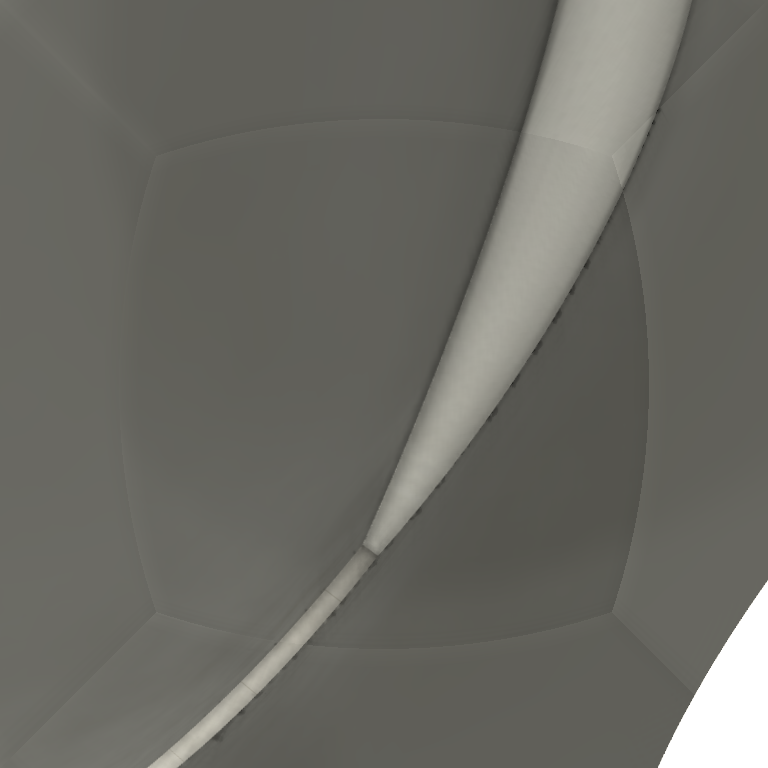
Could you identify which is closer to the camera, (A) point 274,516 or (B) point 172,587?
(B) point 172,587

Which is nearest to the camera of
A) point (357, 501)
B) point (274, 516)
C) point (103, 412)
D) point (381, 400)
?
point (103, 412)

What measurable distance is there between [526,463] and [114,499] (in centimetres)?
11.0

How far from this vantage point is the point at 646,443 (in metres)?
0.026

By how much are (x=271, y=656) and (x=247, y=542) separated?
4.214 feet

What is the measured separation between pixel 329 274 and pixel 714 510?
0.112 meters

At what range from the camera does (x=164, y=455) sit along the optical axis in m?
0.083

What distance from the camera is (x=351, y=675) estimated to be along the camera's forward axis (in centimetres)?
6.7

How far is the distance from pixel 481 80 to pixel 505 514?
16.5 centimetres

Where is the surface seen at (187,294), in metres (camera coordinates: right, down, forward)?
(-0.044, -0.020, 0.065)

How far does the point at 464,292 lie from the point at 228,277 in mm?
250

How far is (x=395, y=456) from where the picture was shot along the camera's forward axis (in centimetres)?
51.0

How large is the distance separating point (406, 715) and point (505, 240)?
280 millimetres

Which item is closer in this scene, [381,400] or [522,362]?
[381,400]

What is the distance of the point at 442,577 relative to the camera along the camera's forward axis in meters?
0.070

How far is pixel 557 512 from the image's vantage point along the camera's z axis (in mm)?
37

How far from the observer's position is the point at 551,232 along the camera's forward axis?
212mm

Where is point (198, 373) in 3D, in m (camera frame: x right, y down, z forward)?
(-0.050, -0.003, 0.081)

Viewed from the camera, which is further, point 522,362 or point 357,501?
point 357,501

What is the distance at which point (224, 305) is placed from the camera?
0.252ft

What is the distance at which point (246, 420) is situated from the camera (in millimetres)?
114

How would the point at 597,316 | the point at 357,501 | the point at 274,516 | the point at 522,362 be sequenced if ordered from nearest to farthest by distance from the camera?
the point at 597,316
the point at 274,516
the point at 522,362
the point at 357,501

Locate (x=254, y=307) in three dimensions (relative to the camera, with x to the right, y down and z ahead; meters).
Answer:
(-0.036, -0.021, 0.087)
